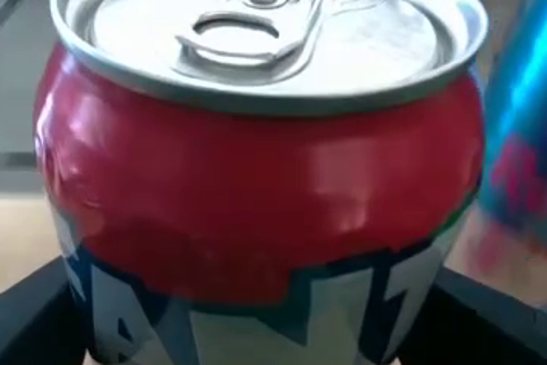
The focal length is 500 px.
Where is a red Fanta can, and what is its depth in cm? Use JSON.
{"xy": [268, 160], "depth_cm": 5.7}
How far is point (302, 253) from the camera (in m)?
0.059
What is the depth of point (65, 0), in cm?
6.9
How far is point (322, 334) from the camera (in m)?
0.066
